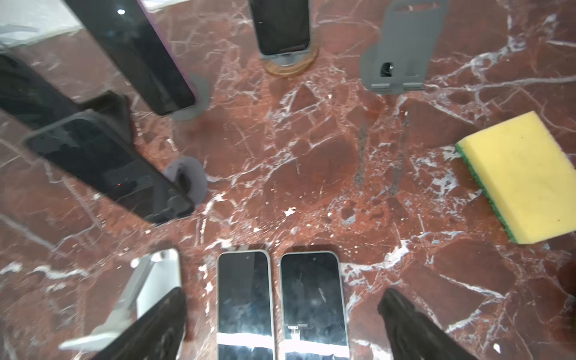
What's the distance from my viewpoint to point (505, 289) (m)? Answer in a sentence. In this image, the depth of point (505, 289) is roughly 0.209 m.
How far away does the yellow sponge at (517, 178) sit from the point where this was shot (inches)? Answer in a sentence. The yellow sponge at (517, 178) lies at roughly 8.2 in from the camera.
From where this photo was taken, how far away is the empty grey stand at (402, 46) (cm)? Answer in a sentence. The camera is separated from the empty grey stand at (402, 46) by 22.7 cm.
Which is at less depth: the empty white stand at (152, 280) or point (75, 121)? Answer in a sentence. Comparing the empty white stand at (152, 280) and point (75, 121), the smaller distance from the camera belongs to point (75, 121).
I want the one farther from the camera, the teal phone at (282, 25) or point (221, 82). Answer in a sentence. Of the teal phone at (282, 25) and point (221, 82), the one with the larger depth is point (221, 82).
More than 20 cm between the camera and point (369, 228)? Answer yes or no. yes
